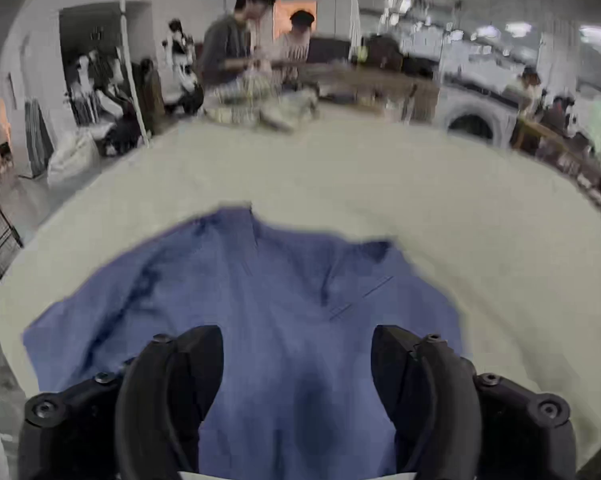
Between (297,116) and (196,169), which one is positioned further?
(297,116)

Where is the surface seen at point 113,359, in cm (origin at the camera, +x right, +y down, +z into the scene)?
(-16.8, 11.3, 14.3)

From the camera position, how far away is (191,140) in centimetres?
48.5

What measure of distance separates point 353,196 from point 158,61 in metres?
3.78

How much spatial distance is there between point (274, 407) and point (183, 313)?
109mm

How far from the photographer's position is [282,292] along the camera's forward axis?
0.705ft

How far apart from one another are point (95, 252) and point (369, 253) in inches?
13.85

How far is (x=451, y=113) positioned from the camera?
39.43 inches

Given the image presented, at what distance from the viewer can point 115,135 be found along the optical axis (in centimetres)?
165.7

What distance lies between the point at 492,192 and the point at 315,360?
1.782 feet

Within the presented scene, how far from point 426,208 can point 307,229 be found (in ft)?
0.67

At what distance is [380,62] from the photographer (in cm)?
95.8

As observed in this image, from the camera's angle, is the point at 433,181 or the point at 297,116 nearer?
the point at 433,181

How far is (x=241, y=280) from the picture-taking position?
0.22 m

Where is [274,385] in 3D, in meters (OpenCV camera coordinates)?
(-0.019, 0.112, 0.151)

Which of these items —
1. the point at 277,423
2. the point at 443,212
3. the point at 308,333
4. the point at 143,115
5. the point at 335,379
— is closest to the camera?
the point at 277,423

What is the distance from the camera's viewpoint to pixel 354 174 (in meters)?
0.39

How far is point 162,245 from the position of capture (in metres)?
0.22

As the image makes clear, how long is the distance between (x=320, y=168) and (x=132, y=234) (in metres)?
0.33

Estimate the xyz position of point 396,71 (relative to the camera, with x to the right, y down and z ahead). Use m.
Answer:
(0.562, -0.952, 0.988)

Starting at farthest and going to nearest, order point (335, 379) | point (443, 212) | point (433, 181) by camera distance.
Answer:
point (433, 181), point (443, 212), point (335, 379)

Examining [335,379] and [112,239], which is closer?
[335,379]

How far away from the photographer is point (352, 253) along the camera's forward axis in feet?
0.78
